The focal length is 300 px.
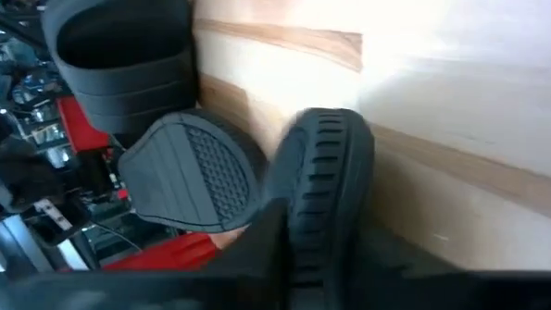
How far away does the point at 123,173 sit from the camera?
1.143 ft

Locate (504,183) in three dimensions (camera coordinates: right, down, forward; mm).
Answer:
(73, 9, 92)

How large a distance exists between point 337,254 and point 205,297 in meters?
0.05

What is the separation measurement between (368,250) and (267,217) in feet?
0.10

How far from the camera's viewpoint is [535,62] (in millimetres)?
76

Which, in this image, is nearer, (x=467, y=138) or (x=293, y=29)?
(x=467, y=138)

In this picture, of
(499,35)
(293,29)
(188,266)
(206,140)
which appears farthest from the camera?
(188,266)

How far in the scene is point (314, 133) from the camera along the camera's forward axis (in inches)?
3.52

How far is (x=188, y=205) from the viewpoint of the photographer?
0.25m

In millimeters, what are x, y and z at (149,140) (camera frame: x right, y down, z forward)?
(-112, -13, 270)

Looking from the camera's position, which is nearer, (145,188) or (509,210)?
(509,210)

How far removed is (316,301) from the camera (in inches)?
3.12

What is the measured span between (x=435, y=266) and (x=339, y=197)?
30mm

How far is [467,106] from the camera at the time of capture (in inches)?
3.70

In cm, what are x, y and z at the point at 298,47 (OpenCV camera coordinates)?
(1.2, -5.4, 15.2)

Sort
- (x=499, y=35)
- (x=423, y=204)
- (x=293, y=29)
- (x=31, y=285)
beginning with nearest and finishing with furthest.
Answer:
(x=31, y=285) → (x=499, y=35) → (x=423, y=204) → (x=293, y=29)

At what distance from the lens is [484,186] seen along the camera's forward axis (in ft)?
0.32

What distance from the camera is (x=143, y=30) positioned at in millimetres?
231

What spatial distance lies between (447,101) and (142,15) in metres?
0.21

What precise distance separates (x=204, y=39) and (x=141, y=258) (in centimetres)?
36.0

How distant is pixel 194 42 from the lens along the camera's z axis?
26.2cm

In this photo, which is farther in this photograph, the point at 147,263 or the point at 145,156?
the point at 147,263

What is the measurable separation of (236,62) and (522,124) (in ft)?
0.56
